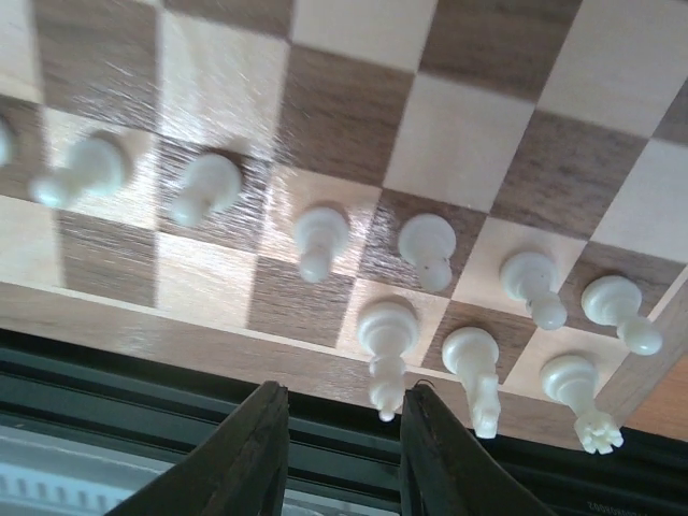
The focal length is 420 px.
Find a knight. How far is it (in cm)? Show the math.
Pixel: (473, 364)
Opposite edges: (469, 327), (473, 429)
Apparent span = sqrt((473 - 469)**2 + (429 - 327)**2) = 102 px
True span ~ 3.1 cm
Depth = focal length * true span / apparent span = 420 * 3.1 / 102 = 12.8 cm
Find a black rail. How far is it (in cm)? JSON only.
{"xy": [162, 376], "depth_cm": 19.7}
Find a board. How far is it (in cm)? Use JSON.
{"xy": [355, 119], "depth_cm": 10.7}
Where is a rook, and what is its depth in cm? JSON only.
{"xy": [575, 390], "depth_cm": 13.3}
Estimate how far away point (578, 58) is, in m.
0.10
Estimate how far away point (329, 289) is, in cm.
13.3
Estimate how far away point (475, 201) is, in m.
0.12
